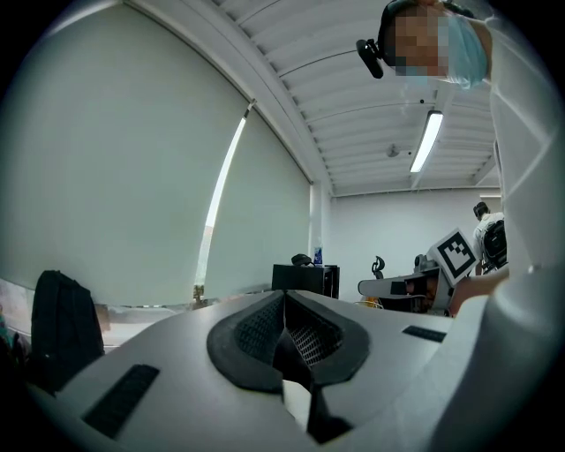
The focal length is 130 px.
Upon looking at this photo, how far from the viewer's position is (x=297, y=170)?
2023 millimetres

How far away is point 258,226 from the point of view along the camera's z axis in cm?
115.0

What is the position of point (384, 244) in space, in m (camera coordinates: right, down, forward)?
(2.232, 0.424, 2.455)

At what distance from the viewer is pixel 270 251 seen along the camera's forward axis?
1284mm

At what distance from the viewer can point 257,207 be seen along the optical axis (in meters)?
1.151

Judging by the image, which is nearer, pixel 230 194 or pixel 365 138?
pixel 230 194

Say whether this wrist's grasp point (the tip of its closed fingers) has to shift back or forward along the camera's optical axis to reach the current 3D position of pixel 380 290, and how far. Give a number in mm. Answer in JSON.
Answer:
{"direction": "forward", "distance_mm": 51}

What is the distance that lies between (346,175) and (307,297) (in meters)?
3.162

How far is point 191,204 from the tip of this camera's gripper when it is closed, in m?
0.781

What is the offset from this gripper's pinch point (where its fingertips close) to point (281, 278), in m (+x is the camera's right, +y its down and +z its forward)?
(-0.013, 0.308, 0.741)

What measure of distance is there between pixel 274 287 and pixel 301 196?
1.553 m

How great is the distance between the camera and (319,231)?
221.5 centimetres

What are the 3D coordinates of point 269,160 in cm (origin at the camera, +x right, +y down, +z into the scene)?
(-13.3, -70.0, 134.8)

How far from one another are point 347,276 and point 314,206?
1717 mm

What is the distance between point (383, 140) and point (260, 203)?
7.036 ft

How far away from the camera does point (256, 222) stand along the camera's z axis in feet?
3.720

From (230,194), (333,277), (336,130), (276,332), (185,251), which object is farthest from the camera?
(336,130)

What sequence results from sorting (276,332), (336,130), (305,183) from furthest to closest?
(305,183)
(336,130)
(276,332)

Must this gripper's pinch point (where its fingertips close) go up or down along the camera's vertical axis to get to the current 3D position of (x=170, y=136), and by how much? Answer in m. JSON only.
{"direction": "up", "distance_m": 0.540}

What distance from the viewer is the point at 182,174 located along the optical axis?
607 millimetres

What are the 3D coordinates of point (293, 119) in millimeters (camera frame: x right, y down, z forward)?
(145, -1327, 1410)

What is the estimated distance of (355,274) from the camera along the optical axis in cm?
256.8

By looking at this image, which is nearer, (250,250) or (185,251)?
(185,251)

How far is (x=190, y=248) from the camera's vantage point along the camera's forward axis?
65.8cm

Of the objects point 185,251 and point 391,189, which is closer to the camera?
point 185,251

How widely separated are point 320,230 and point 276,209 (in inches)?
42.98

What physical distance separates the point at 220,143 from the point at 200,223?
594 mm
